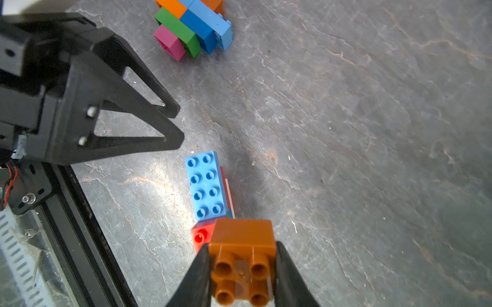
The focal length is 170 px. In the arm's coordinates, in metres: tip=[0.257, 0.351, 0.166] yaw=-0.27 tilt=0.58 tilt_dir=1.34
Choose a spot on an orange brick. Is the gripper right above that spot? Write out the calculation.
Orange brick: at (241, 245)
Where the gripper would land: (242, 251)
Offset right in the image ≈ 0.000 m
Offset up in the image ≈ 0.009 m
Image right, in the arm's axes = (cos(yaw), sin(yaw)) = (cos(-0.27), sin(-0.27)) = (0.964, -0.267)
Image up, in the arm's axes = (-sin(yaw), cos(yaw)) = (0.267, 0.964)
Move = offset right * image right + offset up * image up = 0.000 * (0.964, -0.267) + 0.009 * (0.267, 0.964) = (0.002, 0.009) m
New position = tip + move = (0.257, 0.351) + (0.002, 0.009) = (0.259, 0.360) m
Length of the move = sqrt(0.002^2 + 0.009^2) = 0.009 m
Lined up (within 0.02 m)? 0.009 < 0.02, so yes
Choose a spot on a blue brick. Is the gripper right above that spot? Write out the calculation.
Blue brick: at (207, 188)
Where the gripper would land: (242, 251)
Offset right in the image ≈ -0.039 m
Offset up in the image ≈ 0.027 m
Image right, in the arm's axes = (cos(yaw), sin(yaw)) = (cos(-0.27), sin(-0.27)) = (0.964, -0.267)
Image up, in the arm's axes = (-sin(yaw), cos(yaw)) = (0.267, 0.964)
Move = offset right * image right + offset up * image up = -0.039 * (0.964, -0.267) + 0.027 * (0.267, 0.964) = (-0.030, 0.036) m
New position = tip + move = (0.257, 0.351) + (-0.030, 0.036) = (0.227, 0.387) m
Length of the move = sqrt((-0.030)^2 + 0.036^2) = 0.047 m
Lined up (within 0.02 m)? 0.047 >= 0.02, so no
